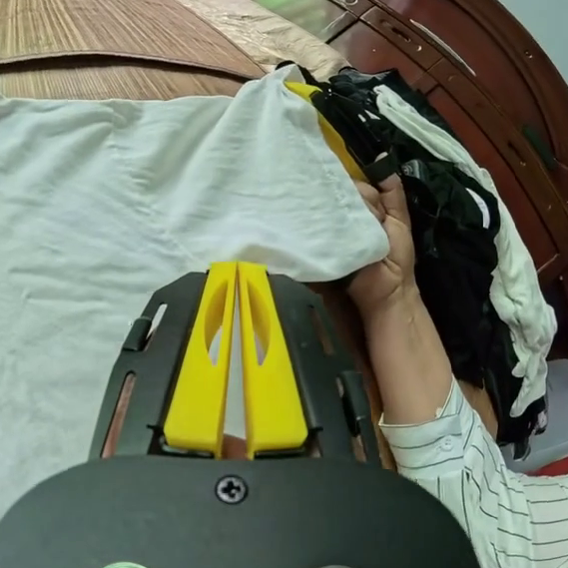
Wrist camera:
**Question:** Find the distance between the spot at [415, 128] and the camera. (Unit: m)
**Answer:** 0.643 metres

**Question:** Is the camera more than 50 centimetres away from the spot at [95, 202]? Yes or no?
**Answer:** No

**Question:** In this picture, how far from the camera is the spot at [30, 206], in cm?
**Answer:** 18.9 centimetres

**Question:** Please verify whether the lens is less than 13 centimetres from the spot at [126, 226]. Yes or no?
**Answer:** No

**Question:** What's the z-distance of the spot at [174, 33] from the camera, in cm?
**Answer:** 52.8 centimetres

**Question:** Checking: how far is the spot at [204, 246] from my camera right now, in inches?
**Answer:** 10.0 inches

